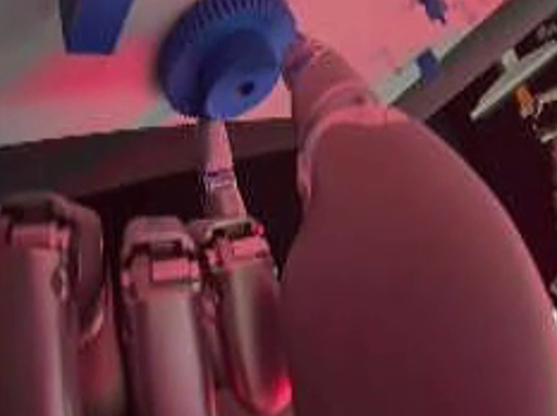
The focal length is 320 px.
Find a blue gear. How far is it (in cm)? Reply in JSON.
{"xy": [225, 53], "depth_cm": 11.3}
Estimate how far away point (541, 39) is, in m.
1.234
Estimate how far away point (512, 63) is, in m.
1.301
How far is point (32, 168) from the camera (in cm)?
12.3
